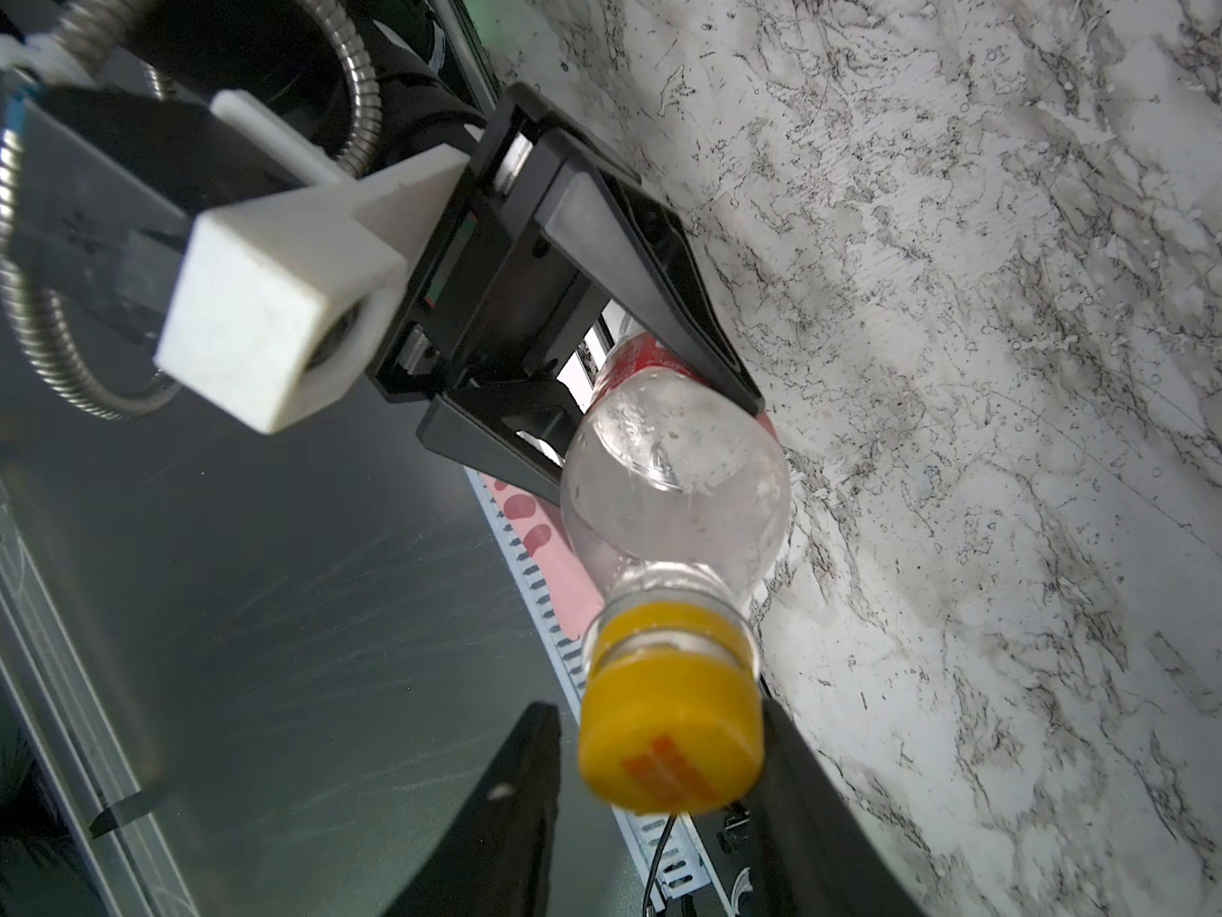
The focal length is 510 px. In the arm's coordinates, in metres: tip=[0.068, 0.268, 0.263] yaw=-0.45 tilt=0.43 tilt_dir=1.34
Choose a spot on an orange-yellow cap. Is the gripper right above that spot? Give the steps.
Orange-yellow cap: pixel (671, 737)
Where the gripper would land: (663, 737)
Offset right in the image ~ 0.003 m
Offset up in the image ~ 0.012 m
Image right, in the arm's axes = (cos(yaw), sin(yaw)) = (cos(-0.45), sin(-0.45)) = (0.900, -0.435)
Image up, in the arm's axes = (-sin(yaw), cos(yaw)) = (0.435, 0.900)
Move = offset right * image right + offset up * image up = 0.003 * (0.900, -0.435) + 0.012 * (0.435, 0.900) = (0.008, 0.009) m
Goal = tip + move = (0.068, 0.268) + (0.008, 0.009) = (0.076, 0.277) m
Length of the move = sqrt(0.008**2 + 0.009**2) = 0.012 m
Lined up (within 0.02 m)? 0.012 < 0.02, so yes
